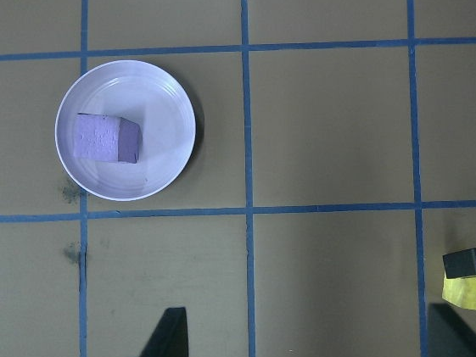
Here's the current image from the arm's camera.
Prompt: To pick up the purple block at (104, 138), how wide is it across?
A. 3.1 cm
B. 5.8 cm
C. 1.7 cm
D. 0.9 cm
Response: B

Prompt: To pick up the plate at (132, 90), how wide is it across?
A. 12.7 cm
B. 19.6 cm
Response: B

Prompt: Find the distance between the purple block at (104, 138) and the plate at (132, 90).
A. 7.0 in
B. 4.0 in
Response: B

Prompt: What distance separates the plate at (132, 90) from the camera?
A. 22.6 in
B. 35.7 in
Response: A

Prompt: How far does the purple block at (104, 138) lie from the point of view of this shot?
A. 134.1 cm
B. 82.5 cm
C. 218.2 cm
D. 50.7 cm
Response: D

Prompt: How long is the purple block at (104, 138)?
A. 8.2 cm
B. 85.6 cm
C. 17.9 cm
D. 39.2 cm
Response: A

